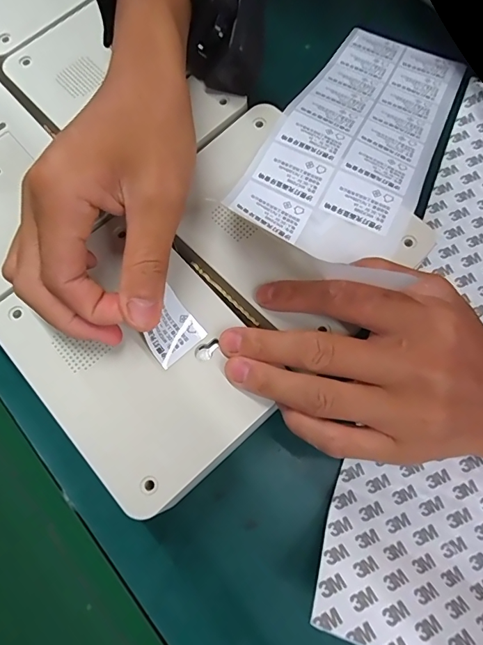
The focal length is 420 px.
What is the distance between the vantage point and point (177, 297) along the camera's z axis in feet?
0.74

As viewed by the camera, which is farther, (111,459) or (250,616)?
(250,616)

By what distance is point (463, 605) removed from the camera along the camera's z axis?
0.686 feet

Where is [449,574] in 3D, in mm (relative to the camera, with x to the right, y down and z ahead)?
(110, 133, 221)

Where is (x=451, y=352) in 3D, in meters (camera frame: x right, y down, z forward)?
(0.088, 0.012, 0.176)

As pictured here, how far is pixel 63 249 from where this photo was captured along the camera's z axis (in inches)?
7.06

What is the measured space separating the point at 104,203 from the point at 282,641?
24.0 centimetres

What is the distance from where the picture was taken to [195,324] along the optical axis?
0.22 m

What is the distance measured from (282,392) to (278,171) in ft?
0.43

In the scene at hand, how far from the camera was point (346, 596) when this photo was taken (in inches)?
7.90

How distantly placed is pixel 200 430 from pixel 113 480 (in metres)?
0.05

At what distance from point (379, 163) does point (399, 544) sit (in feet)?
0.71

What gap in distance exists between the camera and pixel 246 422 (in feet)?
0.68

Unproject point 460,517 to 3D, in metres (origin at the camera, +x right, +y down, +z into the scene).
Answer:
(0.122, 0.109, 0.234)

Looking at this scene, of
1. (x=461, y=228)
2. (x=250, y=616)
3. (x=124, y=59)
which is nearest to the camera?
(x=124, y=59)

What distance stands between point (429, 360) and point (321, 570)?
0.12 meters

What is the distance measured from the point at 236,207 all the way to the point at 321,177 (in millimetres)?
56

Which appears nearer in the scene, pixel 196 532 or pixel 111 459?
pixel 111 459

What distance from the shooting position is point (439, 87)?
0.32 metres

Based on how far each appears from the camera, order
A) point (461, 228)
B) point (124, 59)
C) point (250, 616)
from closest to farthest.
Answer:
point (124, 59) → point (250, 616) → point (461, 228)

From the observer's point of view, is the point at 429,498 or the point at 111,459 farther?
the point at 429,498

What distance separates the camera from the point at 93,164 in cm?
17.5

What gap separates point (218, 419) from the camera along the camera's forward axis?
0.21 meters
